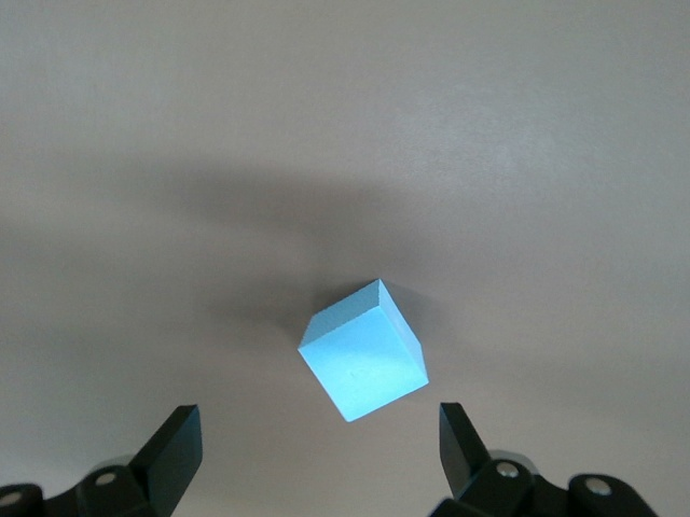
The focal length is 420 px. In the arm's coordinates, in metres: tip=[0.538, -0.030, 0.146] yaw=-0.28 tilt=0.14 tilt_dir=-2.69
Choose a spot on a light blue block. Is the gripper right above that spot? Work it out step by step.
Light blue block: pixel (360, 347)
Where the gripper would land: (343, 329)
Error right in the image ~ 0.009 m
Error up in the image ~ -0.011 m
Image right, in the arm's axes = (cos(yaw), sin(yaw)) = (cos(-0.28), sin(-0.28)) = (0.961, -0.276)
Image up, in the arm's axes = (-sin(yaw), cos(yaw)) = (0.276, 0.961)
Move = error right * image right + error up * image up = 0.009 * (0.961, -0.276) + (-0.011) * (0.276, 0.961) = (0.006, -0.013) m
Goal = tip + move = (0.538, -0.030) + (0.006, -0.013) = (0.544, -0.043) m
Distance to move = sqrt(0.006**2 + (-0.013)**2) = 0.014 m
Lined up (within 0.02 m)? 0.014 < 0.02, so yes
